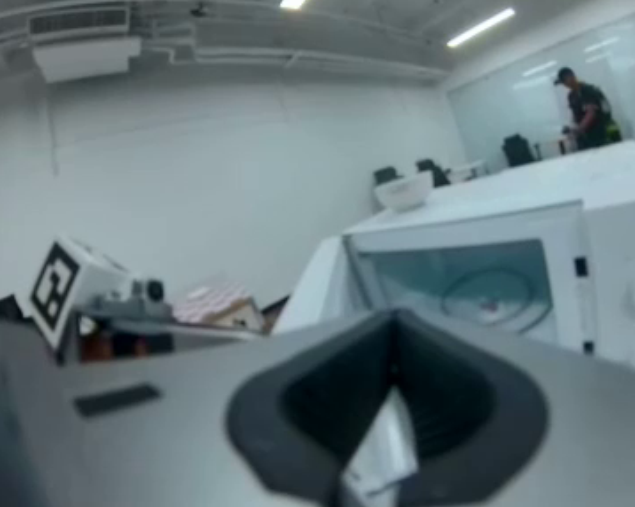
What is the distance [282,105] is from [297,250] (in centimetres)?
187.3

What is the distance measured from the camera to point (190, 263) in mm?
2819

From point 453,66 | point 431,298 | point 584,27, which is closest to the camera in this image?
point 431,298

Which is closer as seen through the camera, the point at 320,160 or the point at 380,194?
the point at 380,194

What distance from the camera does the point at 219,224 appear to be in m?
2.929

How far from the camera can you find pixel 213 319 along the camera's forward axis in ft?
4.030

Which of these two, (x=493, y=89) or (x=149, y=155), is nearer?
(x=149, y=155)

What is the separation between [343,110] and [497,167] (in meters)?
3.342

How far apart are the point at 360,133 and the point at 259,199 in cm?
184.5

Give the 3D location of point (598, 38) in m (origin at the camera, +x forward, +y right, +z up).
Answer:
(1.732, 4.276, 3.188)

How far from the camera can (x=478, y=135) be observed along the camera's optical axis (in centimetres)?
436.7

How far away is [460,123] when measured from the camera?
4591 millimetres

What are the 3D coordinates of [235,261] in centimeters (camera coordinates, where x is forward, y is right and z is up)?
(300.9, -88.9, -10.1)

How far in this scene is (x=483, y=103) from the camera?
3.992 meters

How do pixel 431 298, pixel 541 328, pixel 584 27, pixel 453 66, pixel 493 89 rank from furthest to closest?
pixel 453 66 > pixel 493 89 > pixel 584 27 > pixel 431 298 > pixel 541 328

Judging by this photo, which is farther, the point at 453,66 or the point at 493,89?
the point at 453,66

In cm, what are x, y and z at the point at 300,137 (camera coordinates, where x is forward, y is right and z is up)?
(330.2, -26.8, 148.1)

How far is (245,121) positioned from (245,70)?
735mm

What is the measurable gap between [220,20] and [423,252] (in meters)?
3.308

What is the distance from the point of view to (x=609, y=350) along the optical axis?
0.156 metres

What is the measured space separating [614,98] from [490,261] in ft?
16.249

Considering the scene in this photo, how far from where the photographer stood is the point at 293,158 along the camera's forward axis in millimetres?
3274

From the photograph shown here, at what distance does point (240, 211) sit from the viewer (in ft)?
9.907
